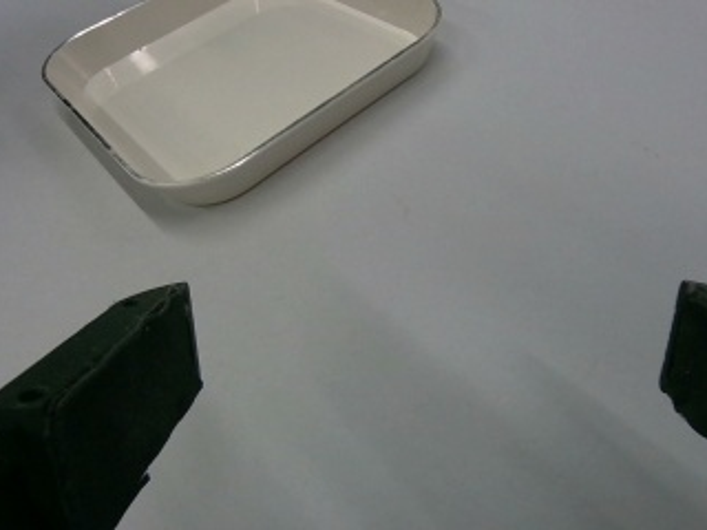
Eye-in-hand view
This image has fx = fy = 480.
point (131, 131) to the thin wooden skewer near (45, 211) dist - No thin wooden skewer in view
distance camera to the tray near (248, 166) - 17 cm
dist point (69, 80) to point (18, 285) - 12 cm
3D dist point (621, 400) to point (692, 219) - 7 cm
